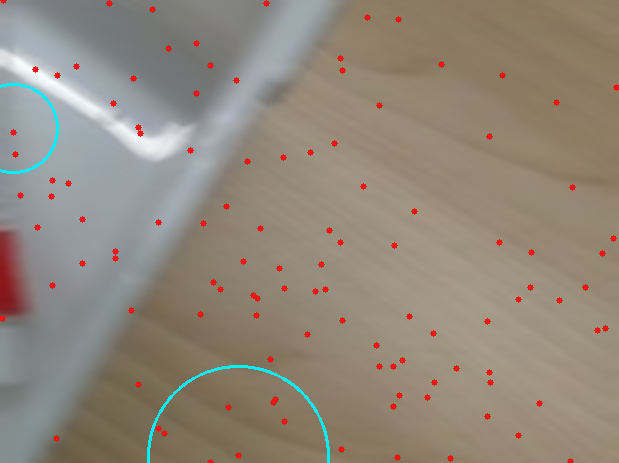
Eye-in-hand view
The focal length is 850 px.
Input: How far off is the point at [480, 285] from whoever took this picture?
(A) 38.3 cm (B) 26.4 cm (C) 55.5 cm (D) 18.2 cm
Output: B
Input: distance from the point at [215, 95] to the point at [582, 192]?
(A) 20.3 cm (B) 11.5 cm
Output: B
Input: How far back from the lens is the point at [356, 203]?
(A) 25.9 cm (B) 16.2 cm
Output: A
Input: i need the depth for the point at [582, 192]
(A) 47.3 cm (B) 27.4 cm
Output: B
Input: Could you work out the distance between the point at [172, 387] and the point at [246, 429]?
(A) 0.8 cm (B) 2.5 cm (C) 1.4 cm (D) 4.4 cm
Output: B
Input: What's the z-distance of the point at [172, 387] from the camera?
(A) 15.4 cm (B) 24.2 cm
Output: B
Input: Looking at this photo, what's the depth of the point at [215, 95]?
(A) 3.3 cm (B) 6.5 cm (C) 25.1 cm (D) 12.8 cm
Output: C
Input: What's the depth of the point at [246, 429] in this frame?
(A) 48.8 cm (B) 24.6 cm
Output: B
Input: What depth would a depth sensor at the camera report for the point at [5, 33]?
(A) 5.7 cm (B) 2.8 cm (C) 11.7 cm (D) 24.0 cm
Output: D
